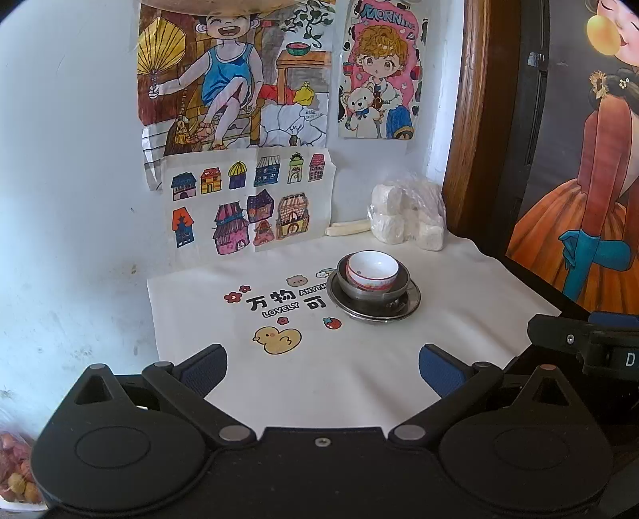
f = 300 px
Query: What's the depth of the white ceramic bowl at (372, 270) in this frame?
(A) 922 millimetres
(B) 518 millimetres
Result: (B) 518 millimetres
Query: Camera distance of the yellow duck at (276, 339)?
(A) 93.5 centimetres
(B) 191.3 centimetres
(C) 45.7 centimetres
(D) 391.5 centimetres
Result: (C) 45.7 centimetres
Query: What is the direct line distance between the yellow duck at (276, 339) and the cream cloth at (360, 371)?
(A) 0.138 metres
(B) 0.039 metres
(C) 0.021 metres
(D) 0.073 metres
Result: (A) 0.138 metres
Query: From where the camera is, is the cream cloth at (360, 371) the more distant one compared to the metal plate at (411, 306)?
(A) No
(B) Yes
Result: (A) No
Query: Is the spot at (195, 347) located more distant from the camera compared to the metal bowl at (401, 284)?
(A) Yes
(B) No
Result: (B) No
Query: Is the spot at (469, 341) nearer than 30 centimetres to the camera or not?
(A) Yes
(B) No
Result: (B) No
